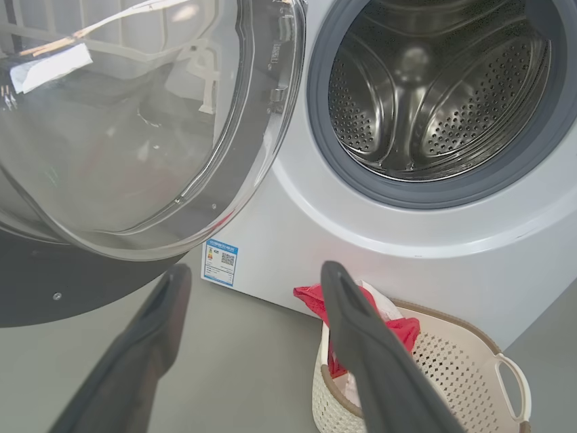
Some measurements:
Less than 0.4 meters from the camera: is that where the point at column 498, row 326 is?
No.
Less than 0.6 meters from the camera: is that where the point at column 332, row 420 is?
Yes.
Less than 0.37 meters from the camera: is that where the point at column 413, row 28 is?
No.
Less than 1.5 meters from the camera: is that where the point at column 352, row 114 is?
Yes.
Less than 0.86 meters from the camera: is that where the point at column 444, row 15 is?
Yes.
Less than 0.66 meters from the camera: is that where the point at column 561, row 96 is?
Yes.
